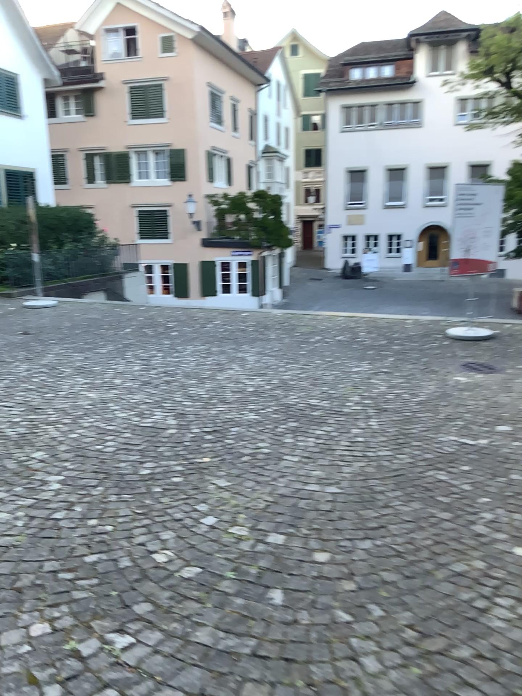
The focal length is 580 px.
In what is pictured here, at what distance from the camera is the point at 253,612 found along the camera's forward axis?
2.06 m

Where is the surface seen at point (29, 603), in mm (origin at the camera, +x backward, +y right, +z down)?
(-2088, -834, 954)

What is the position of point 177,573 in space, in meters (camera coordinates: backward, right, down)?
(-2.30, -0.33, 0.93)

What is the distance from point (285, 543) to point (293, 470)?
2.94 ft

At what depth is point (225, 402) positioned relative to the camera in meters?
4.94

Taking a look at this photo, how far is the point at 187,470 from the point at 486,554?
1.68 meters

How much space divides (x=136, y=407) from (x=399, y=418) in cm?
214

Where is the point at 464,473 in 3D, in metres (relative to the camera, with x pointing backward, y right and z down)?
(-3.44, 1.23, 0.79)

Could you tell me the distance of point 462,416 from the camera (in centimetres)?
466

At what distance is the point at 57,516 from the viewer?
277 cm

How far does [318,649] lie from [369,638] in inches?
7.4

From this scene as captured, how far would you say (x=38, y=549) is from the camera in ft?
8.12

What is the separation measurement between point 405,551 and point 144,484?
1453 millimetres

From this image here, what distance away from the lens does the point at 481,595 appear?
2.18 m

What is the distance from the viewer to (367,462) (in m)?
3.59

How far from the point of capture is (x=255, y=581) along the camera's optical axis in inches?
88.6

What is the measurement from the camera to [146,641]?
1.89 m
